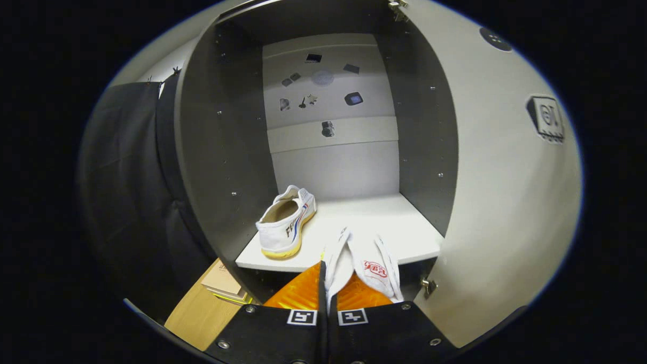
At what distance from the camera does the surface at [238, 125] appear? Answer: 29.6 cm, roughly.
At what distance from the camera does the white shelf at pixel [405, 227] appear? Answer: 27.7 cm, roughly.
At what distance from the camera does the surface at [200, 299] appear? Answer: 35.1 cm, roughly.
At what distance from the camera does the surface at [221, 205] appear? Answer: 23.7 cm, roughly.
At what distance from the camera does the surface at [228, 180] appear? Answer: 26.0 cm, roughly.
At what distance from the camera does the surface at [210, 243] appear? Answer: 19.9 cm, roughly.
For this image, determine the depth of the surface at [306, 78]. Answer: I'd say 39.0 cm.
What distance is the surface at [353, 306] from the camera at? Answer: 7.1 cm from the camera.
